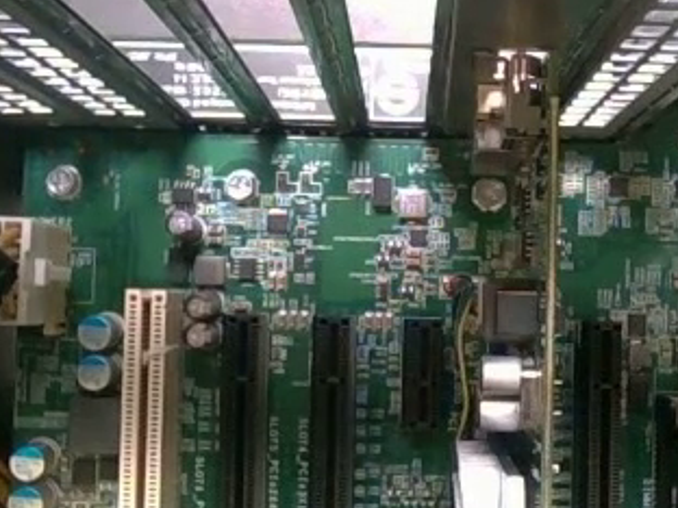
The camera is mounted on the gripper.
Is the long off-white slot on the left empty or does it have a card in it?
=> Empty
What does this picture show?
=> It shows a close view of a green circuit board inside a computer case, with expansion slots, capacitors, a card standing upright in it and metal slot covers along the top.
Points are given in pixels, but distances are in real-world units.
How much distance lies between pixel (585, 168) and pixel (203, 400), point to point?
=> My estimate is 10.5 cm.
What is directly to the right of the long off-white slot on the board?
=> A long black slot is next to it on the right.
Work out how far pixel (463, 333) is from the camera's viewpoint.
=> Close to 19.5 cm.
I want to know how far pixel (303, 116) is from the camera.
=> 19.4 cm.
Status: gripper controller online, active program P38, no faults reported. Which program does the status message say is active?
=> P38
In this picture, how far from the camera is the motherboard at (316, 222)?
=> Looks like 20.3 cm.
